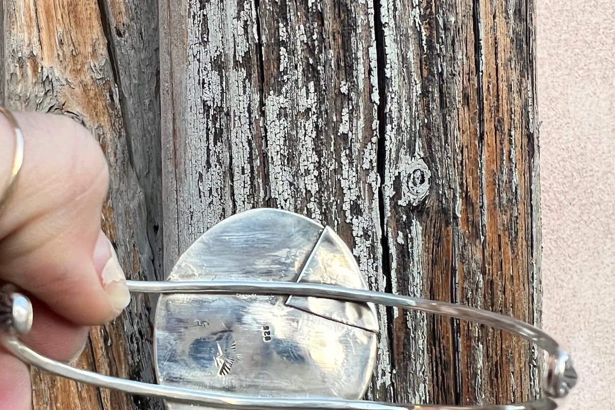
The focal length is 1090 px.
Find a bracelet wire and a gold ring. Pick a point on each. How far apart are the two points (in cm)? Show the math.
Bracelet wire: pixel (193, 396), depth ≈ 13.4 cm
Gold ring: pixel (12, 173), depth ≈ 11.6 cm
Difference in the image plane ≈ 3.1 cm
Depth difference = 13.4 - 11.6 = 1.8 cm
Straight-line distance = sqrt(difference in the image plane^2 + depth difference^2) = sqrt(3.1^2 + 1.8^2) = 3.6 cm
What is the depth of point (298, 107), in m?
0.152
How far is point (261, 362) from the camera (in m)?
0.149
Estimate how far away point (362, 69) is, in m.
0.151
